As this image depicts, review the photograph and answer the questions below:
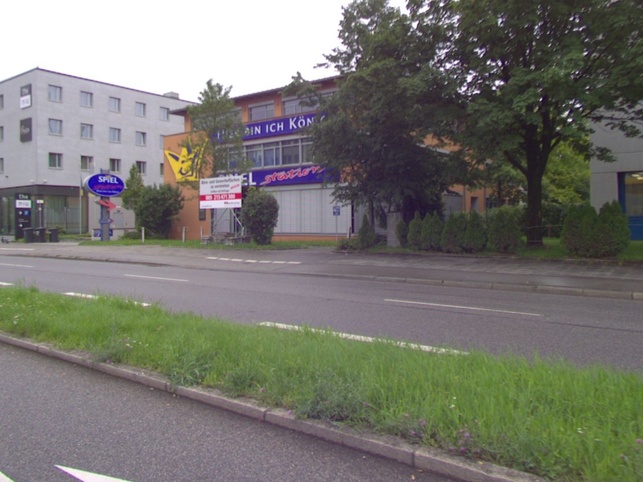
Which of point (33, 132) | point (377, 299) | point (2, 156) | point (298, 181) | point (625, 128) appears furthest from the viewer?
point (2, 156)

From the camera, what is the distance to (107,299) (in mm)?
10864

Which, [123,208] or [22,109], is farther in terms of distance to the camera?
[123,208]

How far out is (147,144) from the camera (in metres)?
56.3

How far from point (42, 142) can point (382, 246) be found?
38569 mm

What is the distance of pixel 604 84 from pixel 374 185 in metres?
8.50

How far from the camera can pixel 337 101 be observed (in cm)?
2037

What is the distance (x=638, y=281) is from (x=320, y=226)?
2052 centimetres

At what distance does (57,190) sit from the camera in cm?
4819

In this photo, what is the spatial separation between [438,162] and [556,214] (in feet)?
21.8

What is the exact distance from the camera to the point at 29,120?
4664 centimetres

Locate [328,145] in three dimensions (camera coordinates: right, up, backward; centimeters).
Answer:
(31, 404, -2291)

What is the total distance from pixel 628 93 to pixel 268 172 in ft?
71.2

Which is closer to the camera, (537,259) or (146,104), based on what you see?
(537,259)

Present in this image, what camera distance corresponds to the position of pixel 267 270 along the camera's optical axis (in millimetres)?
17785

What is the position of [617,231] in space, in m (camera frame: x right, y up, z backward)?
(8.41, 0.29, -15.71)

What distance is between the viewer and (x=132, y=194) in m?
46.6

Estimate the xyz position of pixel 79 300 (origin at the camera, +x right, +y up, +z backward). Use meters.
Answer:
(-4.94, -1.19, -10.55)

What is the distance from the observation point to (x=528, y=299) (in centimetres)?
1121

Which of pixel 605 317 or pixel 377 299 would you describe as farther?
pixel 377 299

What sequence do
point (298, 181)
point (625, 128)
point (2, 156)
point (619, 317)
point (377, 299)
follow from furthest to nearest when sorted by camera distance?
point (2, 156), point (298, 181), point (625, 128), point (377, 299), point (619, 317)

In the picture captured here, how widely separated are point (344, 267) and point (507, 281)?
18.4 feet

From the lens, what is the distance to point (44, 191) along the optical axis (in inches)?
1859
